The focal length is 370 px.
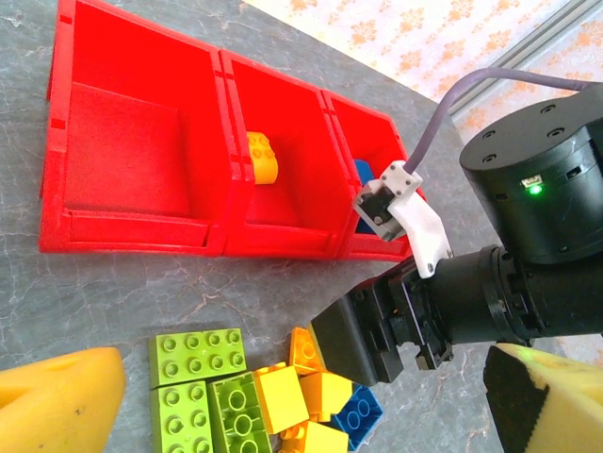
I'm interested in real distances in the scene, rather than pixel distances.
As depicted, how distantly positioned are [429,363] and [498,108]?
2.639ft

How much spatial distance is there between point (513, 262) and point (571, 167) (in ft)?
0.23

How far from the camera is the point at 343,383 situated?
30.0 centimetres

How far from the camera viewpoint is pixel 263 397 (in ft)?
0.84

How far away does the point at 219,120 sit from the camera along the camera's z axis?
0.29 m

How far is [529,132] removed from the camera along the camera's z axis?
17.0cm

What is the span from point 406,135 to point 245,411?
21.92 inches

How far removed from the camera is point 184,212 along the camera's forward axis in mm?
320

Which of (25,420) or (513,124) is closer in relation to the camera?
(25,420)

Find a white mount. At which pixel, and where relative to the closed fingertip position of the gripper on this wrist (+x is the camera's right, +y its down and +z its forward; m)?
(400, 208), offset (0.067, -0.047, 0.150)

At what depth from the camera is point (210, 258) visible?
0.32 metres

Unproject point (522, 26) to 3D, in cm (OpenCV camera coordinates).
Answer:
(46.3, -41.1, 75.2)

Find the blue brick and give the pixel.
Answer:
[363,175]

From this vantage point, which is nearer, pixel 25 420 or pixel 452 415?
pixel 25 420

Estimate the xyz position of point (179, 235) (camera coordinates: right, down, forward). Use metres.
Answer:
(-0.084, 0.006, 0.266)

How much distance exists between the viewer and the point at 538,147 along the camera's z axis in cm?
15.7

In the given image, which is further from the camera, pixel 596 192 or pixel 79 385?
pixel 596 192

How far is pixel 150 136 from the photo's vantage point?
1.101ft

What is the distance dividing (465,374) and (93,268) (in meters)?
0.43
